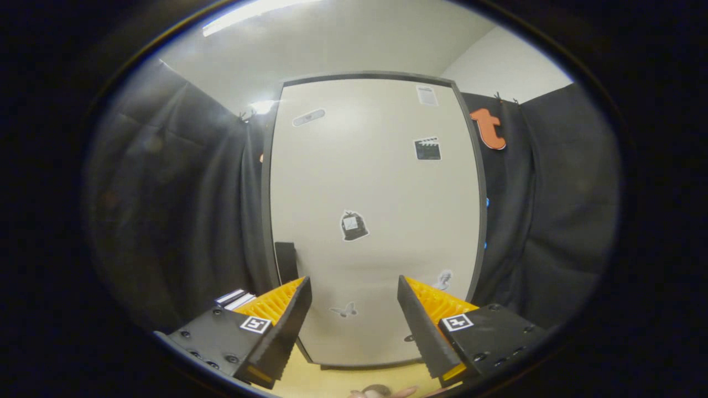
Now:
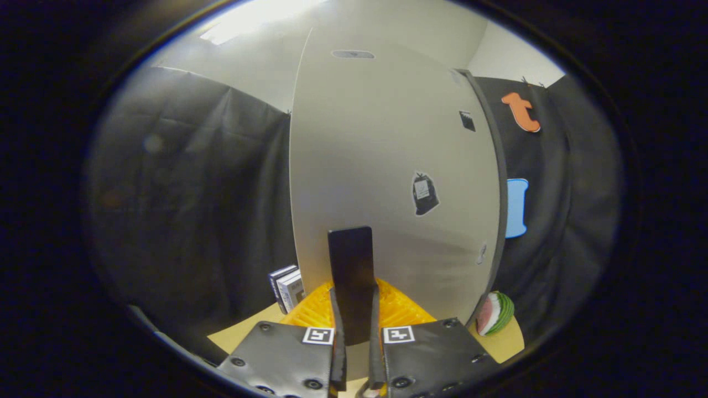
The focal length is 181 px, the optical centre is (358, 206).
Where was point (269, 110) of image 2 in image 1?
[219, 111]
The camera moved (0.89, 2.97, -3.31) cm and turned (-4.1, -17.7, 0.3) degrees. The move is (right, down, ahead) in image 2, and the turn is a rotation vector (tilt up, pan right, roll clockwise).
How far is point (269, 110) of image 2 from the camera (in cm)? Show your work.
Same point in image 1: (219, 111)
Lens distortion: too large to triangulate
Estimated depth ≈ 83.0 cm
